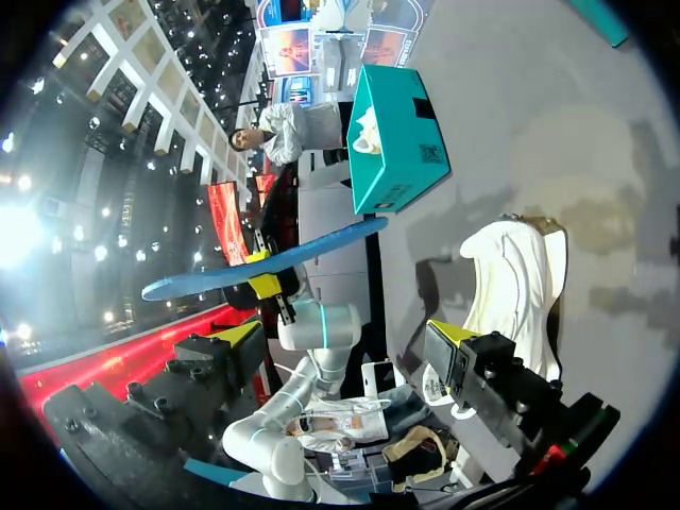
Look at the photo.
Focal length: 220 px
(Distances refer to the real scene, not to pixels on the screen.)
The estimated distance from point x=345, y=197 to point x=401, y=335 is 223.5 cm.
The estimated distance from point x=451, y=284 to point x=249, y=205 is 676.1 cm.
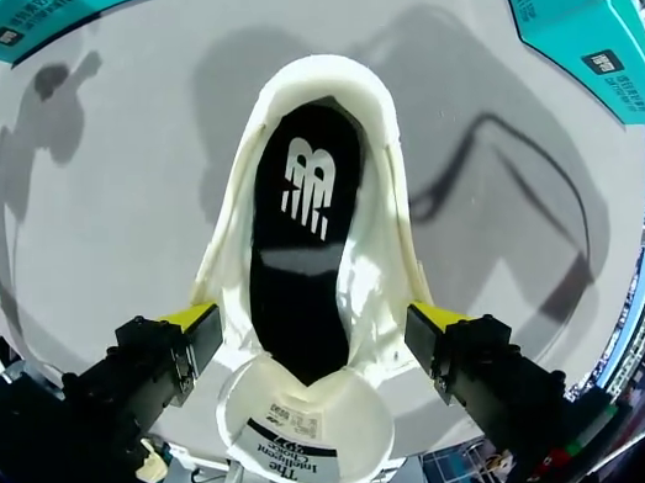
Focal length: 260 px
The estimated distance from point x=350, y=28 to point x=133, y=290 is 31.2 cm.
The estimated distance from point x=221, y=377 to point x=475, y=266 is 27.7 cm.
